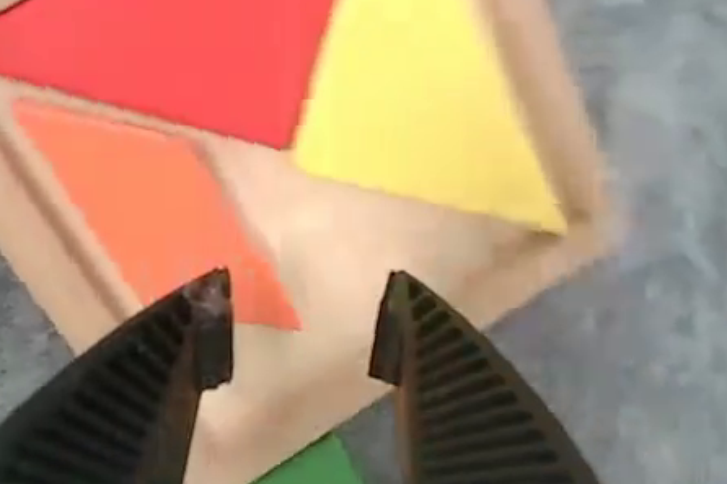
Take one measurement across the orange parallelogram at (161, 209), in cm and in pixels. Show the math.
Real span ≈ 2.6 cm
Opposite edges: (104, 248), (212, 176)
Span in the image = √((212 - 104)² + (248 - 176)²) = 130 px
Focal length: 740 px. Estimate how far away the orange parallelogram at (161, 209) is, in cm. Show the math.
Distance = focal length · real span / span in the image = 740 · 2.6 / 130 = 14.8 cm
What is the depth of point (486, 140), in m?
0.167
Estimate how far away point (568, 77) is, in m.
0.169
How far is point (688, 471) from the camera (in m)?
0.211
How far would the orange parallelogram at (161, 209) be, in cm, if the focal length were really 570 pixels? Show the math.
Distance = focal length · real span / span in the image = 570 · 2.6 / 130 = 11.4 cm
